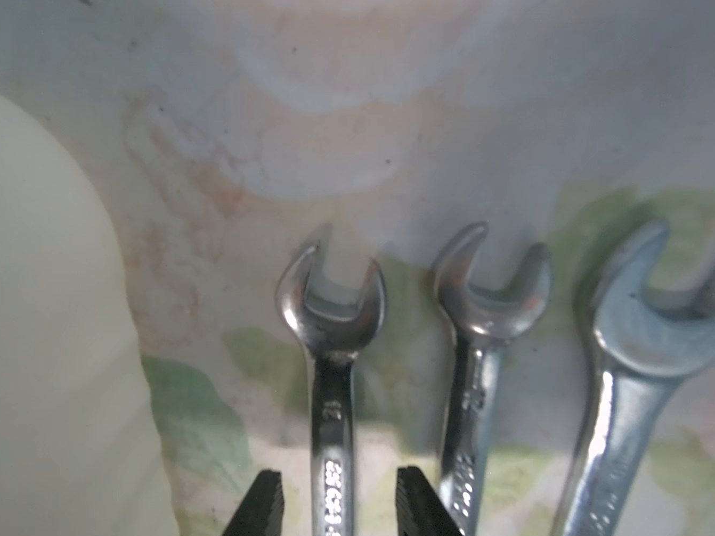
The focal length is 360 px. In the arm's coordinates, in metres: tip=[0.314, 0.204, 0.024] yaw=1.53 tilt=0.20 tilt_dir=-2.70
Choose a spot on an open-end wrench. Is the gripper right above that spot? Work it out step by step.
Open-end wrench: pixel (331, 390)
Spot straight below the gripper: (334, 452)
Gap right in the picture ≈ -0.001 m
Gap up in the picture ≈ 0.020 m
Picture right, in the arm's axes = (cos(yaw), sin(yaw)) = (cos(1.53), sin(1.53)) = (0.041, 0.999)
Picture up, in the arm's axes = (-sin(yaw), cos(yaw)) = (-0.999, 0.041)
Move = gap right · picture right + gap up · picture up = -0.001 · (0.041, 0.999) + 0.020 · (-0.999, 0.041) = (-0.020, 0.000) m
Goal = tip + move = (0.314, 0.204) + (-0.020, 0.000) = (0.294, 0.204) m
Distance to move = √((-0.020)² + 0.000²) = 0.02000 m
Lined up (within 0.02 m)? 0.02000 ≥ 0.02, so no
